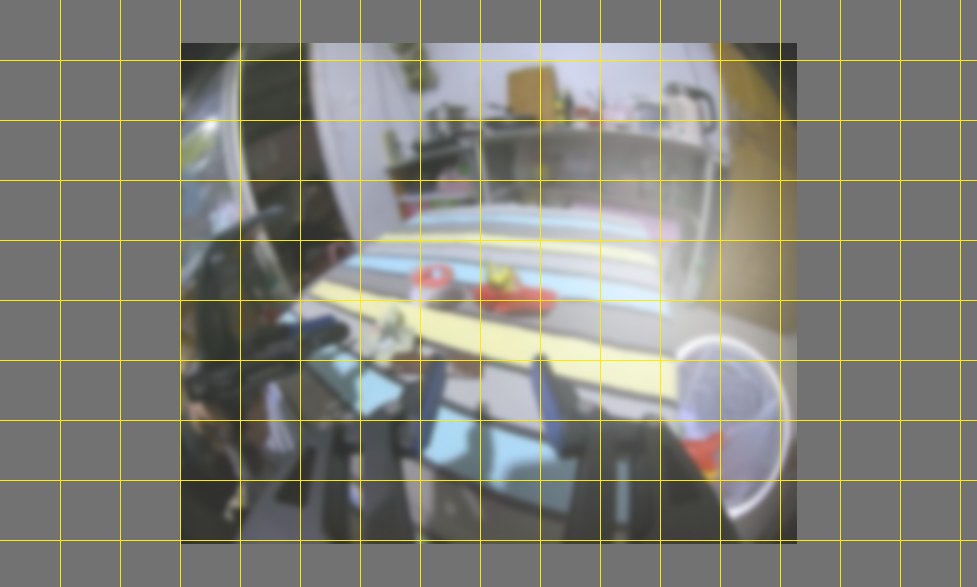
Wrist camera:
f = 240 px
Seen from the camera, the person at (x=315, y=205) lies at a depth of 1595 mm.
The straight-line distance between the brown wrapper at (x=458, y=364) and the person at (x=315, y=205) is 2252 mm.
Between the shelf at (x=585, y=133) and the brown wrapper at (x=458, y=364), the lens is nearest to the brown wrapper.
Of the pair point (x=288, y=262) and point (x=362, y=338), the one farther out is point (x=288, y=262).
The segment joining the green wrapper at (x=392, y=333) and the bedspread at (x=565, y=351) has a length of 182 mm.
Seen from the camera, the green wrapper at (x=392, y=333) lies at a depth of 249 mm.
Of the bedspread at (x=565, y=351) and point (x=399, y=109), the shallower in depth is the bedspread at (x=565, y=351).
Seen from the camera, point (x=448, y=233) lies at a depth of 468 mm.
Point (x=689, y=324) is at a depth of 767 mm.
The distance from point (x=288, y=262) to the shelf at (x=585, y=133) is 2477 mm.
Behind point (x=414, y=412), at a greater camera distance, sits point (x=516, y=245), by 308 mm.
